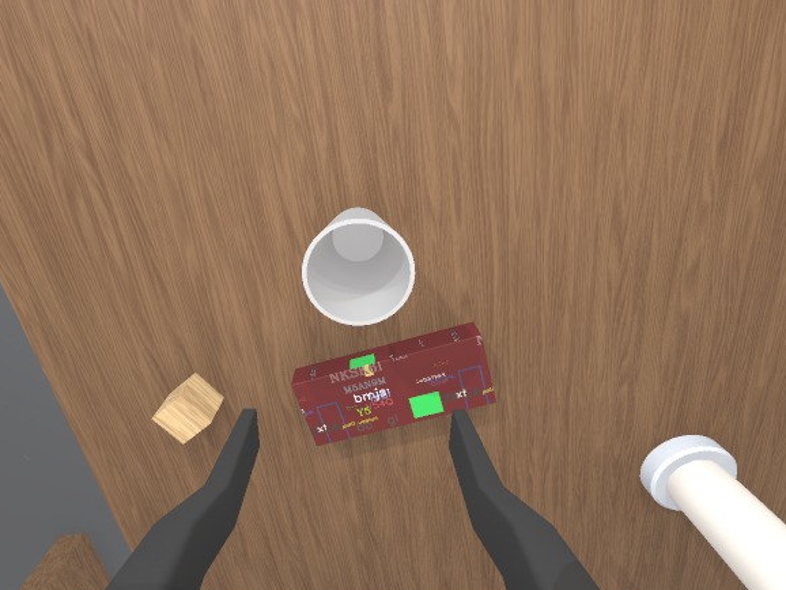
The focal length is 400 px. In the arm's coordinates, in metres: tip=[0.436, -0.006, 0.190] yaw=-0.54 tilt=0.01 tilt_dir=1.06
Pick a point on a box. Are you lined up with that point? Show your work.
Box: at (395, 384)
Where the gripper would land: (355, 242)
Offset right in the image ≈ 0.038 m
Offset up in the image ≈ -0.130 m
Image right, in the arm's axes = (cos(yaw), sin(yaw)) = (cos(-0.54), sin(-0.54)) = (0.858, -0.514)
Image up, in the arm's axes = (-sin(yaw), cos(yaw)) = (0.514, 0.858)
Move = offset right · image right + offset up · image up = 0.038 · (0.858, -0.514) + (-0.130) · (0.514, 0.858) = (-0.034, -0.131) m
Goal = tip + move = (0.436, -0.006) + (-0.034, -0.131) = (0.402, -0.137) m
Distance to move = √((-0.034)² + (-0.131)²) = 0.135 m
Lined up (within 0.02 m)? 0.135 ≥ 0.02, so no
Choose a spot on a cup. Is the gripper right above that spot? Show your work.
Cup: at (358, 269)
Where the gripper would land: (355, 242)
Offset right in the image ≈ 0.003 m
Offset up in the image ≈ -0.019 m
Image right, in the arm's axes = (cos(yaw), sin(yaw)) = (cos(-0.54), sin(-0.54)) = (0.858, -0.514)
Image up, in the arm's axes = (-sin(yaw), cos(yaw)) = (0.514, 0.858)
Move = offset right · image right + offset up · image up = 0.003 · (0.858, -0.514) + (-0.019) · (0.514, 0.858) = (-0.007, -0.018) m
Goal = tip + move = (0.436, -0.006) + (-0.007, -0.018) = (0.429, -0.024) m
Distance to move = √((-0.007)² + (-0.018)²) = 0.019 m
Lined up (within 0.02 m)? 0.019 < 0.02, so yes
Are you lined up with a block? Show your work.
Block: at (188, 408)
Where the gripper would land: (355, 242)
Offset right in the image ≈ -0.154 m
Offset up in the image ≈ -0.151 m
Image right, in the arm's axes = (cos(yaw), sin(yaw)) = (cos(-0.54), sin(-0.54)) = (0.858, -0.514)
Image up, in the arm's axes = (-sin(yaw), cos(yaw)) = (0.514, 0.858)
Move = offset right · image right + offset up · image up = -0.154 · (0.858, -0.514) + (-0.151) · (0.514, 0.858) = (-0.210, -0.050) m
Goal = tip + move = (0.436, -0.006) + (-0.210, -0.050) = (0.226, -0.056) m
Distance to move = √((-0.210)² + (-0.050)²) = 0.216 m
Lined up (within 0.02 m)? 0.216 ≥ 0.02, so no
